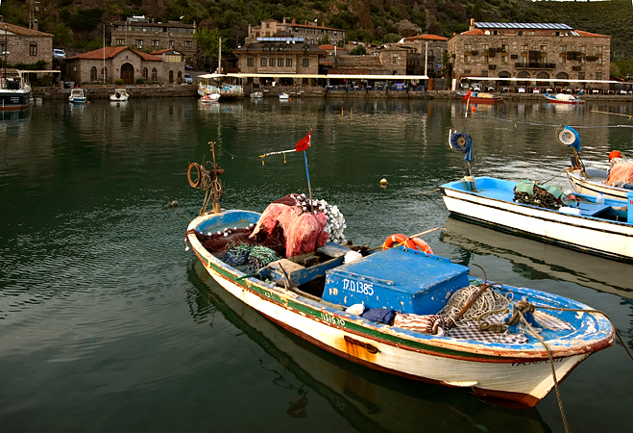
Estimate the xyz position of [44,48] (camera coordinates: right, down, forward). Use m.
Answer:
(-37.14, -22.90, 74.50)

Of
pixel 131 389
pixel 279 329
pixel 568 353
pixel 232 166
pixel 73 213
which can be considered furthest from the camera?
pixel 232 166

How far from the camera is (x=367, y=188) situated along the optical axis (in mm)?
22016

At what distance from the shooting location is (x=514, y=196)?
1636 centimetres

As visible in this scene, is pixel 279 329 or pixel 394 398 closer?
pixel 394 398

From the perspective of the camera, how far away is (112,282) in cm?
1229

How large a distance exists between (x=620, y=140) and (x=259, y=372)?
37.8m

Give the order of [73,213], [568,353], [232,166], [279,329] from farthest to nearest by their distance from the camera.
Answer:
1. [232,166]
2. [73,213]
3. [279,329]
4. [568,353]

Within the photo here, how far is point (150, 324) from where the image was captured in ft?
34.2

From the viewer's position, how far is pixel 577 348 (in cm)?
697

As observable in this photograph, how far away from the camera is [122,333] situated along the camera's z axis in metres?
10.1

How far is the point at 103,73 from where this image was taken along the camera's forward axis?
7831 cm

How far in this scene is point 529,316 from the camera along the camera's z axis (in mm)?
8188

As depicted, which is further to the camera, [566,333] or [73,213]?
[73,213]

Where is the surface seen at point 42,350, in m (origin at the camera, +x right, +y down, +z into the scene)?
(-4.71, 2.31, 9.39)

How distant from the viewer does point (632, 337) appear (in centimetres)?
998

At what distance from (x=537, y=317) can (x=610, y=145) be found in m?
32.2

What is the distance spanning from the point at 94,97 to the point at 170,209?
5945 centimetres

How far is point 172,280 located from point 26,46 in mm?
74350

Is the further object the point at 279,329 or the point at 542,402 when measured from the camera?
the point at 279,329

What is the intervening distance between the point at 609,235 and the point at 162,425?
38.1 feet

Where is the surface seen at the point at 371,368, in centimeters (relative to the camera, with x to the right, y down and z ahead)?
(86, 239, 861)

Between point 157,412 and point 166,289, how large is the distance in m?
4.44
